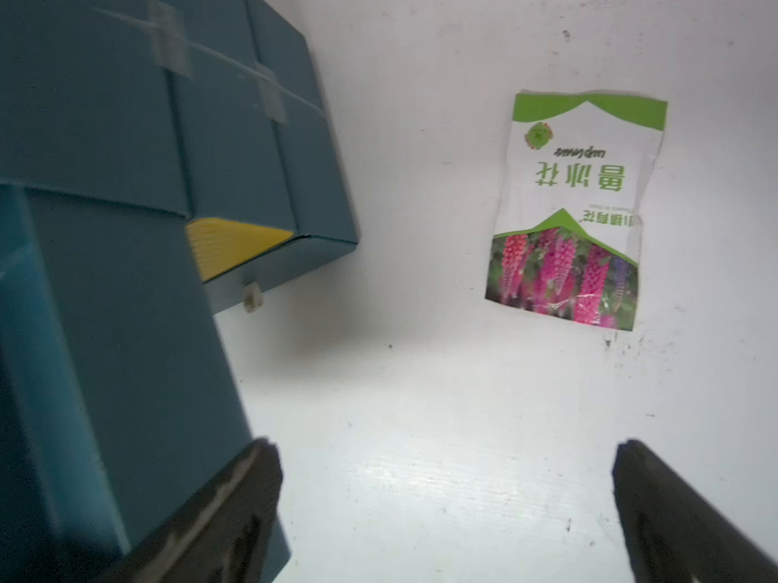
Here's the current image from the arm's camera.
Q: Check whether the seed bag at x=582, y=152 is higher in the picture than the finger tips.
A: yes
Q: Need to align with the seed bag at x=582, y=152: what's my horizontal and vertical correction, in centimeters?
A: 9.9 to the right and 2.6 up
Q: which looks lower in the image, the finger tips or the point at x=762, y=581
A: the point at x=762, y=581
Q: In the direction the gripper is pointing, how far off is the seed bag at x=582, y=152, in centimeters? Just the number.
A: 20.2
